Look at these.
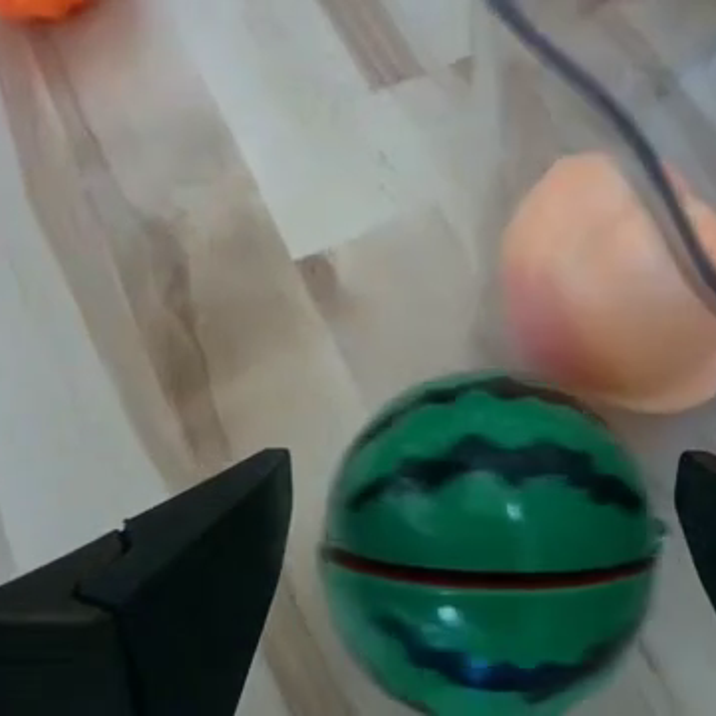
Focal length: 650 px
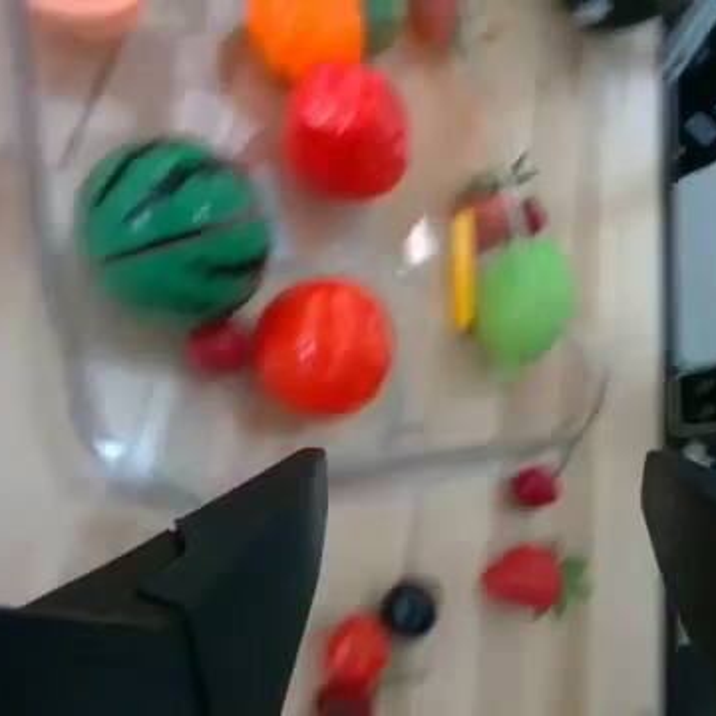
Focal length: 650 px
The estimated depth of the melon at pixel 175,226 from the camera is 19.5 centimetres.
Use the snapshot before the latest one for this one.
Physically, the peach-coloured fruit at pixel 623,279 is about 5.7 centimetres in length.
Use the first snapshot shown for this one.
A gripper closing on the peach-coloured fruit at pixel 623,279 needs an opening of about 3.8 centimetres.
